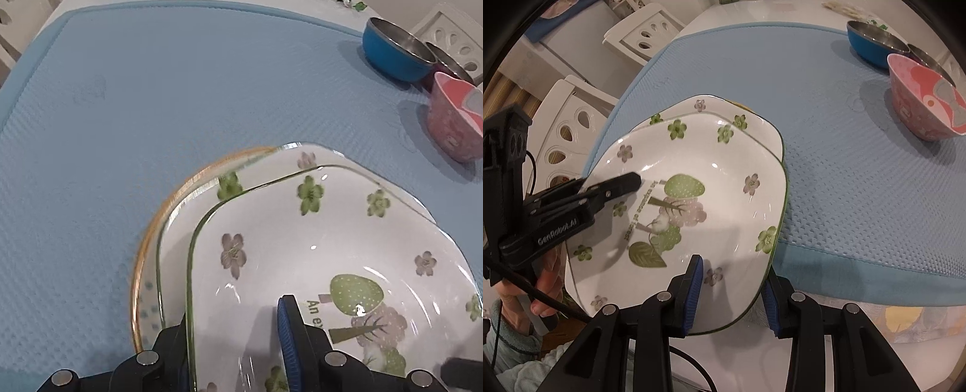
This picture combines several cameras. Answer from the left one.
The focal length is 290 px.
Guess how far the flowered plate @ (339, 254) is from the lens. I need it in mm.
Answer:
151 millimetres
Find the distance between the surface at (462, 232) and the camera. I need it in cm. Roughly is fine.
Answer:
23 centimetres
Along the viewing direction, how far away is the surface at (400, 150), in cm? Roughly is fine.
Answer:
27 centimetres
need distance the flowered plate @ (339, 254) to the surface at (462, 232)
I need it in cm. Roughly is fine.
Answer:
19 centimetres
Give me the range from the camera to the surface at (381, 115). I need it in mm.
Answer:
298 millimetres
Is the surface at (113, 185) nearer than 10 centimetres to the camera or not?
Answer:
no
